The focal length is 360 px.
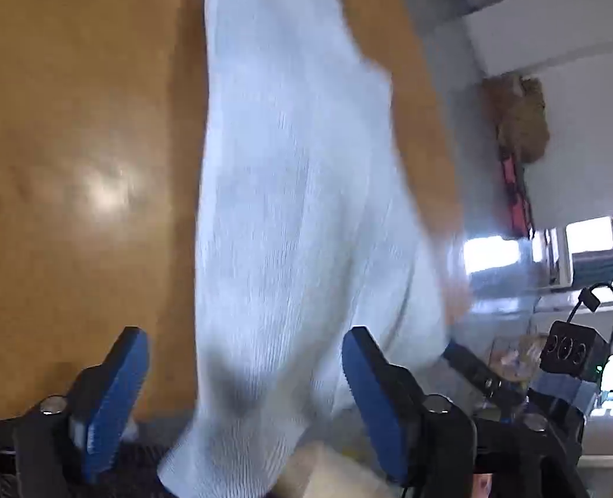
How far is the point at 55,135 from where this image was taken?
0.542ft

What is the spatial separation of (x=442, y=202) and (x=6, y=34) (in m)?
0.55

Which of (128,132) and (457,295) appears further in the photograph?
(457,295)

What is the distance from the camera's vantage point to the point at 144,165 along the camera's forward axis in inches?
7.90

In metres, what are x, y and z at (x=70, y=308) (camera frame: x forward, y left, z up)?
(0.164, 0.127, -0.034)

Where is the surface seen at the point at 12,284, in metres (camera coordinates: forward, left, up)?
(0.141, 0.151, -0.021)

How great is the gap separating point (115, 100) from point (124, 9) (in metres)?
0.09

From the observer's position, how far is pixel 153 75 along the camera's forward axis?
0.21 metres

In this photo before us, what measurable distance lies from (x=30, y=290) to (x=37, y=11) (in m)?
0.19

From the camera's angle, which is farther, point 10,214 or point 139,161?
point 139,161

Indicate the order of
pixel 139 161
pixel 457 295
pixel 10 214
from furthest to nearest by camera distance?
pixel 457 295 → pixel 139 161 → pixel 10 214

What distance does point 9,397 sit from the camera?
0.433 ft

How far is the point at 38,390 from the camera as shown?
0.14 meters

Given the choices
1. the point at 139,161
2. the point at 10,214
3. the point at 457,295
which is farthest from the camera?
the point at 457,295

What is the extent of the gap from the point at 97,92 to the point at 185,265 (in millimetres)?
126

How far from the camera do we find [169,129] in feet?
0.70

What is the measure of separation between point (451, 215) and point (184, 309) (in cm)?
45.7

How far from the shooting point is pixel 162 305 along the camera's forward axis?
0.20m

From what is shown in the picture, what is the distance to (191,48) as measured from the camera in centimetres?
23.3

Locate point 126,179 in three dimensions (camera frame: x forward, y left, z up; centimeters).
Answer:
(19.2, 10.5, 4.2)

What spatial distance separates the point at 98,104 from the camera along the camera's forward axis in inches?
7.25

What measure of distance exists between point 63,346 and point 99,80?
0.17 m
